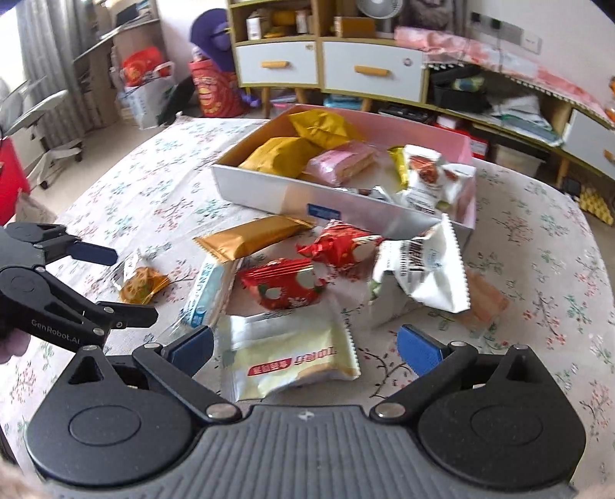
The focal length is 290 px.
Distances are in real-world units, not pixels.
How distant is the spot at [502, 343] from the spot at [360, 29]? ~105.2 cm
the depth at the spot at [448, 164]? ~22.5 cm
Depth to the spot at [406, 133], please. ~34.1 cm
How far back from the lens is the spot at [360, 29]? ~74.9 cm
Estimate how far from the lens the spot at [170, 52] is. ~132.6 cm
So how far is the spot at [406, 133] from the spot at [448, 164]? ~14.4 cm
Depth to the spot at [502, 343], please. ~17.7 cm
